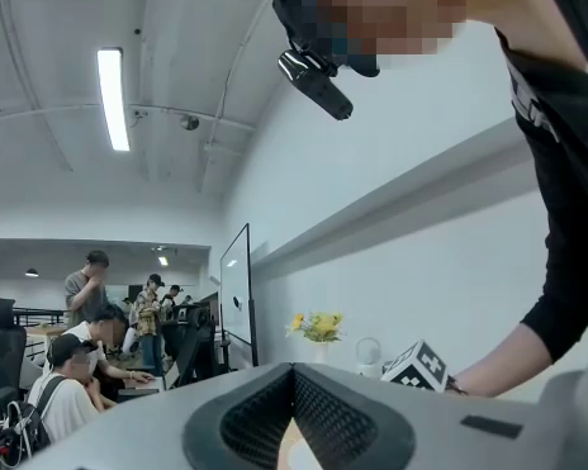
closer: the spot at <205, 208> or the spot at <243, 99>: the spot at <243, 99>
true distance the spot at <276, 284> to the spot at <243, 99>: 188 cm
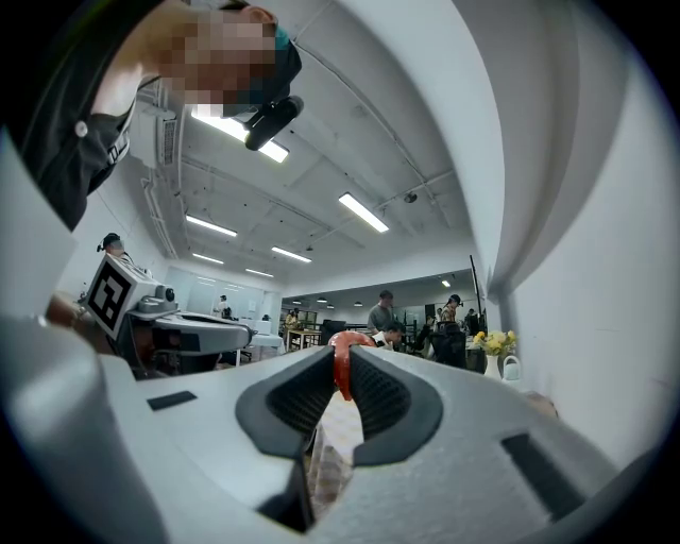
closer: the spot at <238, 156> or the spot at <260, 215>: the spot at <238, 156>
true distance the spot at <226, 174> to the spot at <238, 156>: 56 cm
